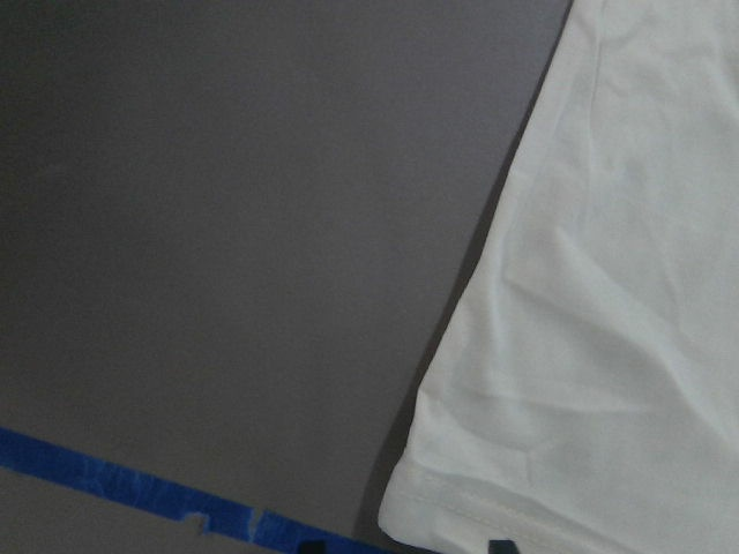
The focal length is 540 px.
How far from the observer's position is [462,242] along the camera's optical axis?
0.587 ft

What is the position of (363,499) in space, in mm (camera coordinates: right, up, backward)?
(-2, -69, -169)

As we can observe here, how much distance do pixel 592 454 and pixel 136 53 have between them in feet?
0.641

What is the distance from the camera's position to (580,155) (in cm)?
18.9

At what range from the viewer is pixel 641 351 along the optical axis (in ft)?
0.622

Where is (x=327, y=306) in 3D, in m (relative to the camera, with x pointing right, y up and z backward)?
(-0.013, -0.008, -0.169)

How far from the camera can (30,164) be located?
0.154 meters

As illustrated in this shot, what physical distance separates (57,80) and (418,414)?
148mm

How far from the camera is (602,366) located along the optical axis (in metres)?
0.186

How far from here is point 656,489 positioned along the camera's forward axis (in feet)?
0.618

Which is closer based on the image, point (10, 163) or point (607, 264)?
point (10, 163)

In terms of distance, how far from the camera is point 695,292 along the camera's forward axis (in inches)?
7.75

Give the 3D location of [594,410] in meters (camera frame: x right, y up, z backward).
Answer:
(0.077, -0.045, -0.185)

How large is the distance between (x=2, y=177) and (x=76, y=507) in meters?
0.096

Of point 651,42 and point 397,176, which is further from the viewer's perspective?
point 651,42

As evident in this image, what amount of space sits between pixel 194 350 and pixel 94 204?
5.2 centimetres

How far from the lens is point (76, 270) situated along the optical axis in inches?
6.11

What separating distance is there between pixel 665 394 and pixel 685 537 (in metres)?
0.051

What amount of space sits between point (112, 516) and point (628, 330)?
176 mm

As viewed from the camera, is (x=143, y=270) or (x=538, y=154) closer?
(x=143, y=270)

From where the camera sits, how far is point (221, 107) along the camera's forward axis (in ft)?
0.541
